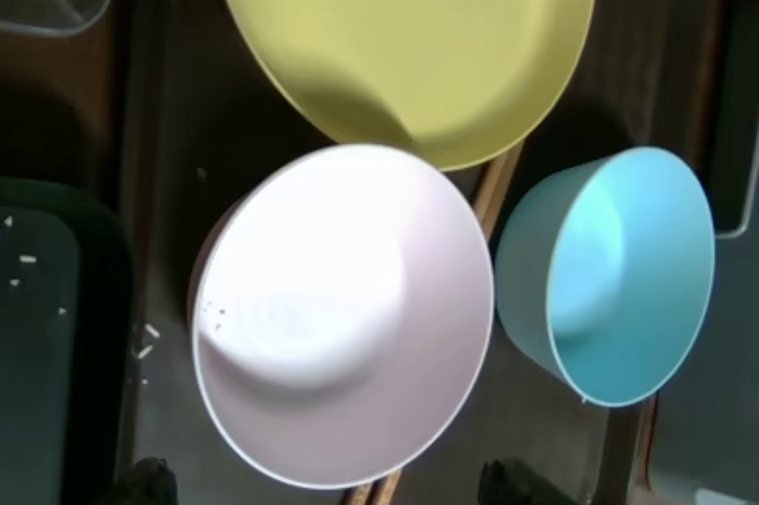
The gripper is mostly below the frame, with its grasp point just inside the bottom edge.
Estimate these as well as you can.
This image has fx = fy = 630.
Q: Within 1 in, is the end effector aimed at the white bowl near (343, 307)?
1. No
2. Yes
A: 1
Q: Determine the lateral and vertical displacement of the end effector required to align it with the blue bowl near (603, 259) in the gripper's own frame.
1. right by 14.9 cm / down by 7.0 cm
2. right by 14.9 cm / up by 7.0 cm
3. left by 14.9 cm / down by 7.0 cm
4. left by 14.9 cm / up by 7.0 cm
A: 1
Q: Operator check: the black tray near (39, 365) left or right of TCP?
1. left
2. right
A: 1
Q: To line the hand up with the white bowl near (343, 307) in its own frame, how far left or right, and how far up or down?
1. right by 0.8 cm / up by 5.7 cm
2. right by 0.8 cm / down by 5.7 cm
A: 2
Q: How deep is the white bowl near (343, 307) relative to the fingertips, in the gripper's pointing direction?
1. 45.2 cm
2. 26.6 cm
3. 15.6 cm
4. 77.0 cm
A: 3
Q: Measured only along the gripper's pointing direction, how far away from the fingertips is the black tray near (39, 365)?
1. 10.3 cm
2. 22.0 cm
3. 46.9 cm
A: 1
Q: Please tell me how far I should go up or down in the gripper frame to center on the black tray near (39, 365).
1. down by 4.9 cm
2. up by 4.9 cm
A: 1
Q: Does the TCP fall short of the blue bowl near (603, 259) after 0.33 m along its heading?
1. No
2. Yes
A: 1
